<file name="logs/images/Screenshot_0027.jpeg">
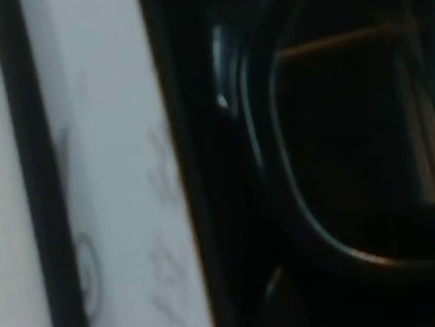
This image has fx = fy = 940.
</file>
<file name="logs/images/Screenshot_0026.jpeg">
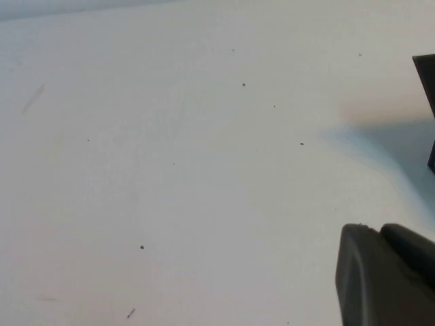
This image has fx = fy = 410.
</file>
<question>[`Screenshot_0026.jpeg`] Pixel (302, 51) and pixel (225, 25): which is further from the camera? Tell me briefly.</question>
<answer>pixel (225, 25)</answer>
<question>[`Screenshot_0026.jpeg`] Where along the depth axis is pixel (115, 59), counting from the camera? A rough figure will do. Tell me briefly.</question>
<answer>550 millimetres from the camera.</answer>
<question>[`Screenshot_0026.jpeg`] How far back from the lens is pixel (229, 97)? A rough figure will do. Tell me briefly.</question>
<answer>450 millimetres, roughly.</answer>
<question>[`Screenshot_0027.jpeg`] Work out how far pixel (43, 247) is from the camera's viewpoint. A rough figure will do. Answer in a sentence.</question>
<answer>That's 142 millimetres.</answer>
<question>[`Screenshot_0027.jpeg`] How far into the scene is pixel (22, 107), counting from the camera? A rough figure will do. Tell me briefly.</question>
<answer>147 millimetres or so.</answer>
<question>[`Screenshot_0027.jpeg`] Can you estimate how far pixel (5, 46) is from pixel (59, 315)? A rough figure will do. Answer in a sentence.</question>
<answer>I'd say 43 millimetres.</answer>
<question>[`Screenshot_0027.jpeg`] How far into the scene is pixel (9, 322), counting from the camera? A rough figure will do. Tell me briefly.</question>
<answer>Depth: 138 millimetres.</answer>
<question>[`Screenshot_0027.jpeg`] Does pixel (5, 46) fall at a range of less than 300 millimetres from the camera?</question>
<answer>Yes</answer>
